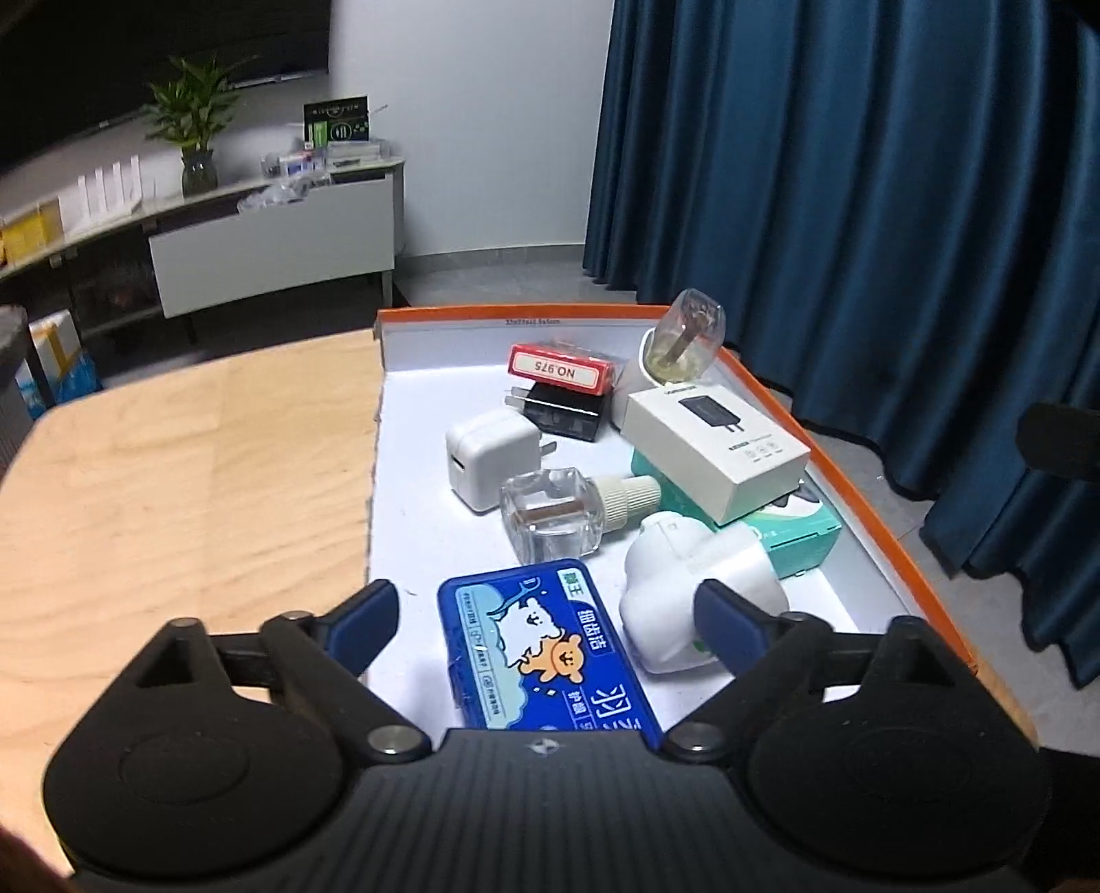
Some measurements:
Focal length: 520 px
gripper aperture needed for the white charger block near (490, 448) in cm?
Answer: 3.6 cm
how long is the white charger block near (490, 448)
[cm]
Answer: 5.1 cm
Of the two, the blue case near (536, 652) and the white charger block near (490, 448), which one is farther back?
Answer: the white charger block
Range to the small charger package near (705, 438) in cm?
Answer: 22.6 cm
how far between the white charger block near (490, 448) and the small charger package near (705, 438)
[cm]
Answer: 10.0 cm
